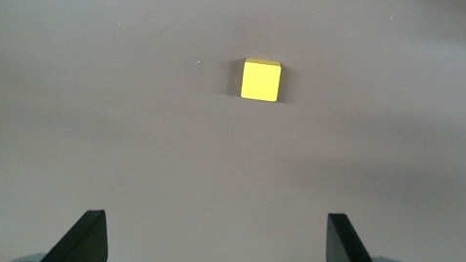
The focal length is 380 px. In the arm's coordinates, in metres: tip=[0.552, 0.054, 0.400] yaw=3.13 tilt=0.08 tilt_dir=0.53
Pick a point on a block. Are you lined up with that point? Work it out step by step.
Block: pixel (261, 81)
Where the gripper would land: (253, 87)
Gap right in the picture ~ 0.010 m
Gap up in the picture ~ 0.007 m
Picture right, in the arm's axes = (cos(yaw), sin(yaw)) = (cos(3.13), sin(3.13)) = (-1.000, 0.012)
Picture up, in the arm's axes = (-sin(yaw), cos(yaw)) = (-0.012, -1.000)
Move = gap right * picture right + gap up * picture up = 0.010 * (-1.000, 0.012) + 0.007 * (-0.012, -1.000) = (-0.010, -0.007) m
New position = tip + move = (0.552, 0.054) + (-0.010, -0.007) = (0.542, 0.047) m
Length of the move = sqrt((-0.010)**2 + (-0.007)**2) = 0.012 m
Lined up (within 0.02 m)? 0.012 < 0.02, so yes
